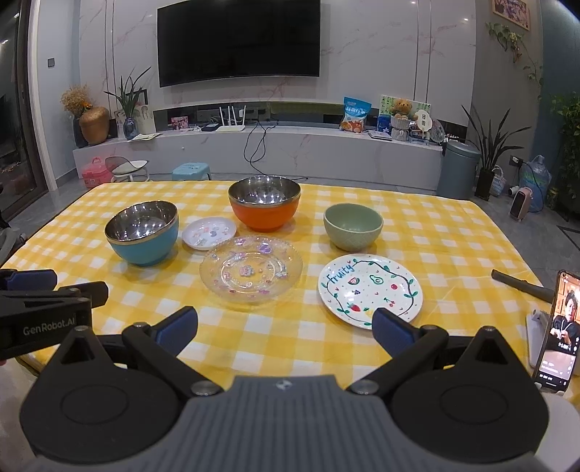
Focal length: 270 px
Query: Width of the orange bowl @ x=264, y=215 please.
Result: 11.4 cm
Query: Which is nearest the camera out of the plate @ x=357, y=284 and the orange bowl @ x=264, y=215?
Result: The plate
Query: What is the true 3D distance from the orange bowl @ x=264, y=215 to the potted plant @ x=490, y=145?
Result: 195.6 cm
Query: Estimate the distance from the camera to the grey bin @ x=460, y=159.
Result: 134.2 cm
